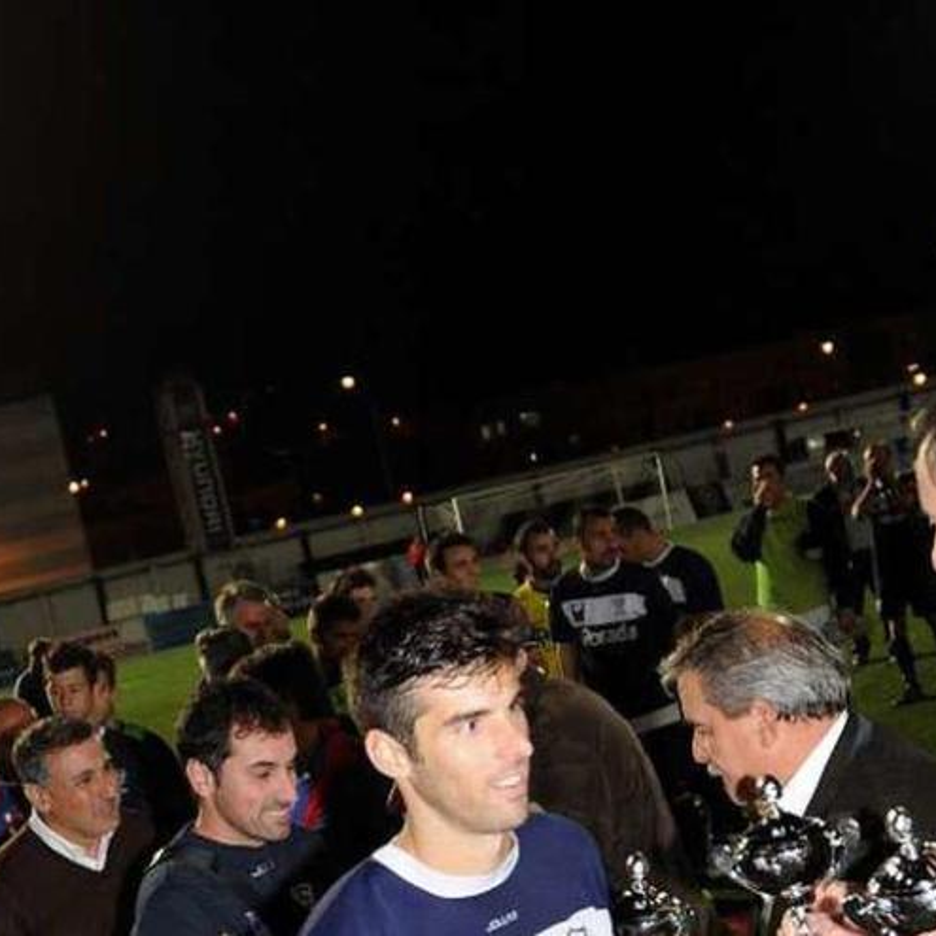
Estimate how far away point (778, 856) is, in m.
2.156
